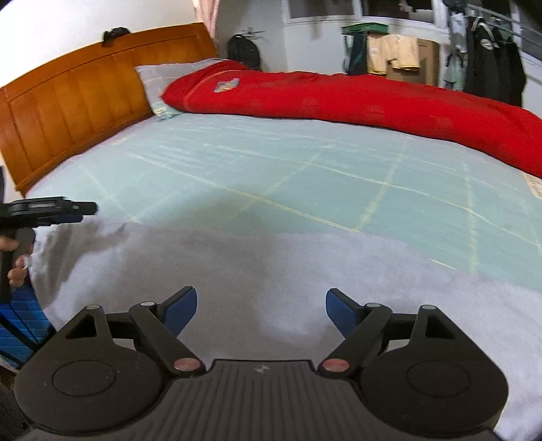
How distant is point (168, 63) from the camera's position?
3.762ft

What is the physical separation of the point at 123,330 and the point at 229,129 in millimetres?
723

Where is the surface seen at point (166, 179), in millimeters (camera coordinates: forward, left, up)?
(487, 208, 114)

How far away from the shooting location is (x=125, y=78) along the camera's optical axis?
1.00 meters

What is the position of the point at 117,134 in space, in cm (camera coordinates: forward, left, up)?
(101.1, 73.1, 48.8)

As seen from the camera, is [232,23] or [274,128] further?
[232,23]

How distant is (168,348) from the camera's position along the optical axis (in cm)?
6.4

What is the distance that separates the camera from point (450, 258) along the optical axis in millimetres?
242

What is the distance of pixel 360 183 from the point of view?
1.259ft

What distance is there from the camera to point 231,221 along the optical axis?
1.133 ft

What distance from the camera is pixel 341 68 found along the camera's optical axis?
79.19 inches

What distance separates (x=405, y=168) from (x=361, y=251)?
0.899ft

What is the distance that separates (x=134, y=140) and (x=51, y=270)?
0.68 metres

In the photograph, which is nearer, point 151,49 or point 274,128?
point 274,128

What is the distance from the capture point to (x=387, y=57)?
124.9 centimetres

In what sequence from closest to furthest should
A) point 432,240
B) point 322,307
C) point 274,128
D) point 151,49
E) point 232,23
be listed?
1. point 322,307
2. point 432,240
3. point 274,128
4. point 151,49
5. point 232,23

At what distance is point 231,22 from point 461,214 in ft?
7.25

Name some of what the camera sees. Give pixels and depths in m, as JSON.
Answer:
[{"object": "long red quilt", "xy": [373, 98], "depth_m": 0.574}, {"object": "grey pillow", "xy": [163, 78], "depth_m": 1.092}, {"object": "light green sheet", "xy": [305, 170], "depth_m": 0.438}, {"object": "wooden headboard", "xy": [75, 95], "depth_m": 0.828}, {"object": "pale grey garment", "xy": [257, 265], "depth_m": 0.260}]
